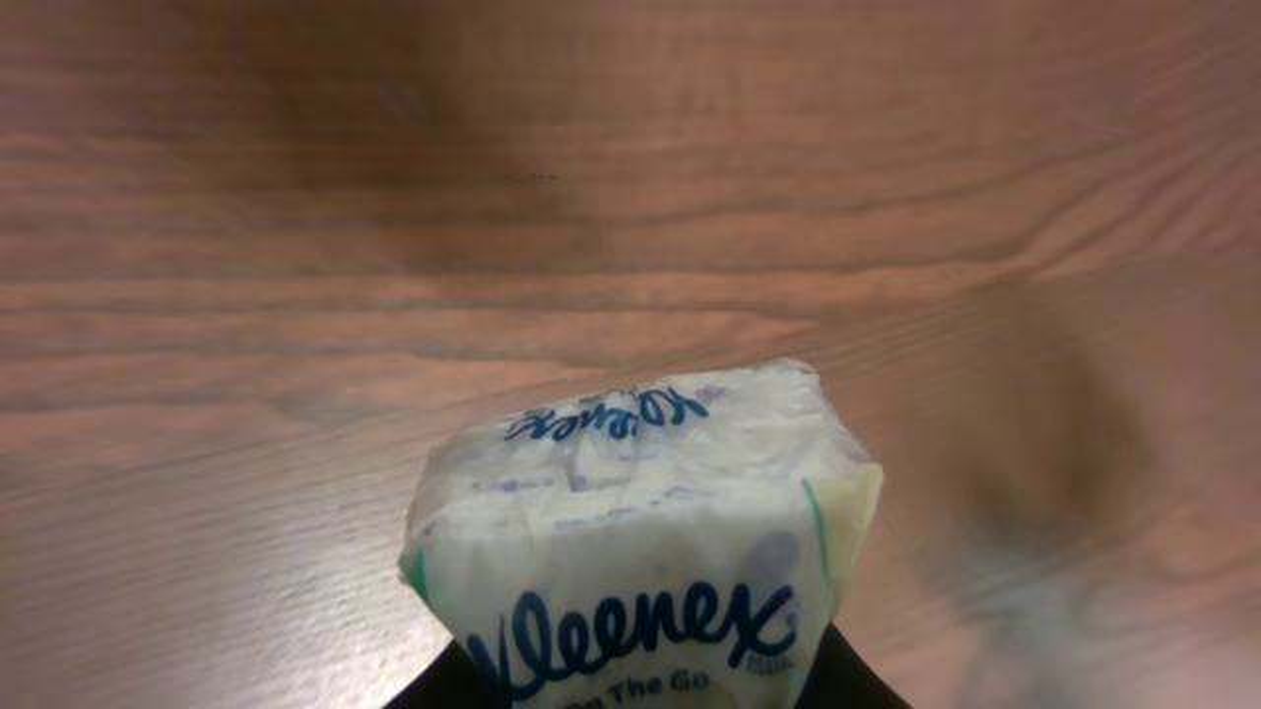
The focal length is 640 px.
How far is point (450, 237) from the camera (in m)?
0.211
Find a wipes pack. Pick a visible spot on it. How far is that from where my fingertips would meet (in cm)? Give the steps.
Where the fingertips would meet: at (627, 582), depth ≈ 9.5 cm
Wipes pack: at (641, 518), depth ≈ 6.4 cm
Forward = object depth − fingertip depth = 6.4 − 9.5 = -3.1 cm
Right of the fingertips ≈ 0.2 cm
Down from the fingertips ≈ -1.8 cm
Total distance = √(forward² + right² + down²) = √((-3.1)² + 0.2² + (-1.8)²) = 3.6 cm
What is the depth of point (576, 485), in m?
0.068
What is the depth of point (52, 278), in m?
0.169
